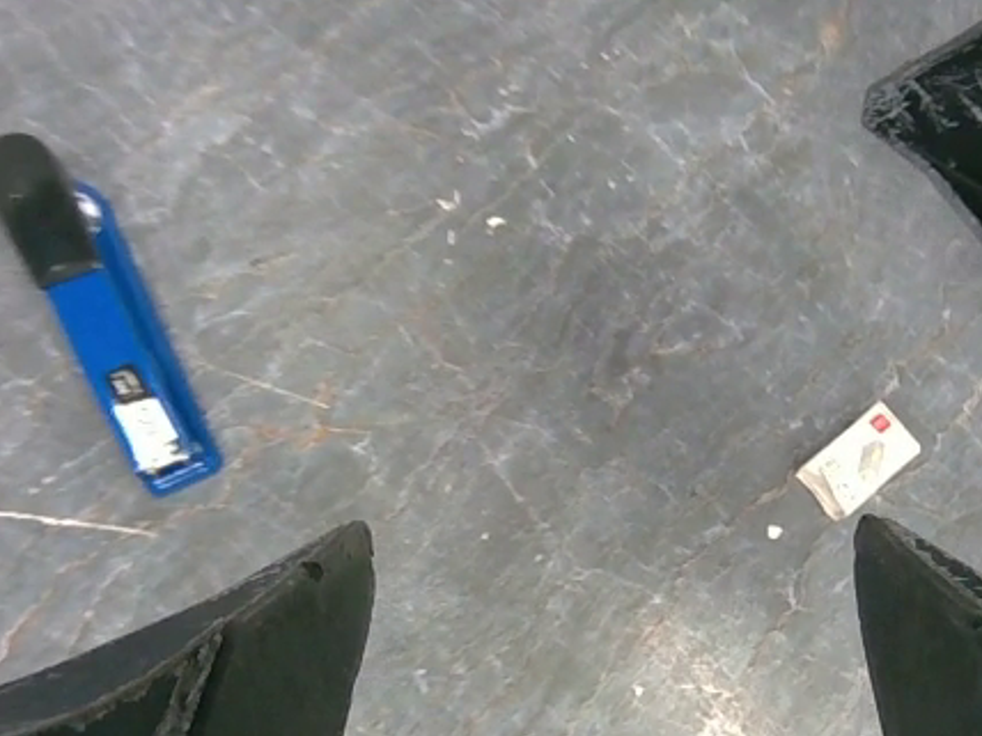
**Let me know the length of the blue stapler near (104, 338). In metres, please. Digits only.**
0.153

